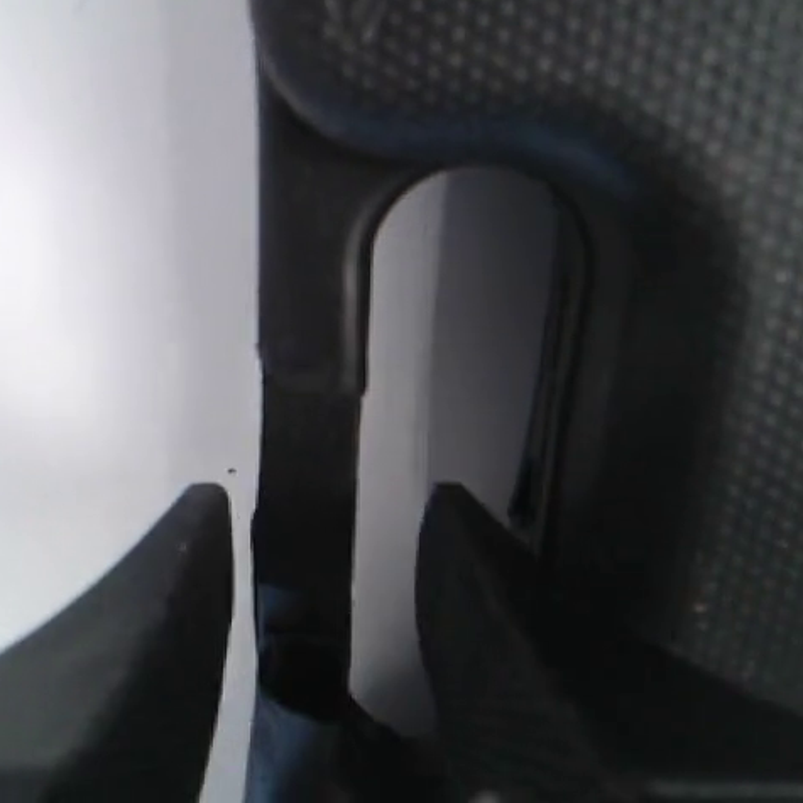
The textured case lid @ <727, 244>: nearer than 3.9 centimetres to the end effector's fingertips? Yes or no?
No.

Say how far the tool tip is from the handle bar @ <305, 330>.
0.040 metres.

